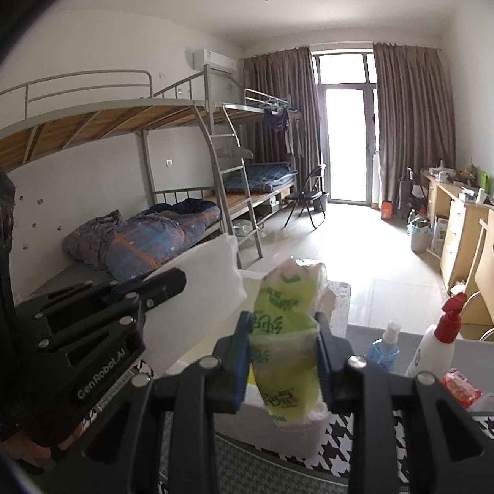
Suppose something hits the green tissue pack on the side opposite the small blue spray bottle near x=385, y=347. Does the green tissue pack move left or right in the image?
Right
Picture this frame reflected across its vertical center line. On which side of the small blue spray bottle near x=385, y=347, left or right, does the green tissue pack land?
Right
